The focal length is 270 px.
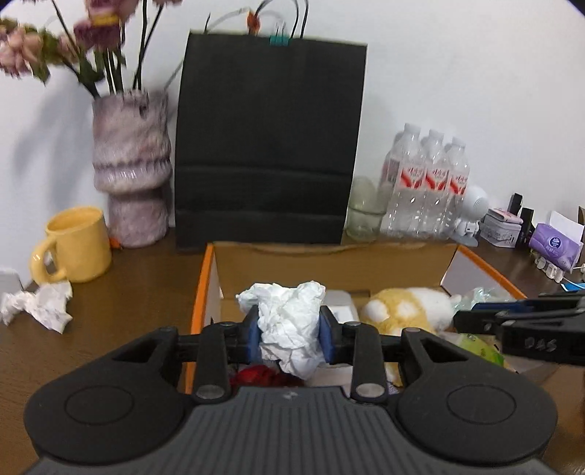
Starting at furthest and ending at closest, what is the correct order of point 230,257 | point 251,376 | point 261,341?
point 230,257 → point 251,376 → point 261,341

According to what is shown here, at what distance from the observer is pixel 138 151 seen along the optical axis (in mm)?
322

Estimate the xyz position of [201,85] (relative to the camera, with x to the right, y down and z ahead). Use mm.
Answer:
(-119, -213, 306)

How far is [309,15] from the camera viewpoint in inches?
13.94

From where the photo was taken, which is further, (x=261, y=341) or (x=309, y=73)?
(x=309, y=73)

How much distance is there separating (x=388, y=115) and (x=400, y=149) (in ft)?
0.239

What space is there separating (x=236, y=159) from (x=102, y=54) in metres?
0.254

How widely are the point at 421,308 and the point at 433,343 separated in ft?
0.553

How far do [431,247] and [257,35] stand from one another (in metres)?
0.373

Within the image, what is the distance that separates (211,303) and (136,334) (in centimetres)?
9.9

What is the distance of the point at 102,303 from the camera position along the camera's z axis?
26.4 centimetres

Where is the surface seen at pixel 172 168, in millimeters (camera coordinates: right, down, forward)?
(-194, -126, 407)

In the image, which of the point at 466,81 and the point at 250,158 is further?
the point at 466,81

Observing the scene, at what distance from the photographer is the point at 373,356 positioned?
3.02 inches

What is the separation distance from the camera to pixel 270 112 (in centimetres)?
33.6

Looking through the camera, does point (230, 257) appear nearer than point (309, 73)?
Yes

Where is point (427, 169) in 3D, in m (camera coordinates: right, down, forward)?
(0.263, -0.145, 0.465)

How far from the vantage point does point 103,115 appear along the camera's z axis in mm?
281

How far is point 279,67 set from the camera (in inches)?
12.31

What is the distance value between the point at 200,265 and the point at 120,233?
155 mm

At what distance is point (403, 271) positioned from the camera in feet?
1.092

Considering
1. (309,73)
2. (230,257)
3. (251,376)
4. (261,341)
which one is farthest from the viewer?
(309,73)

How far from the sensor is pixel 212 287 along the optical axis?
24.1 cm
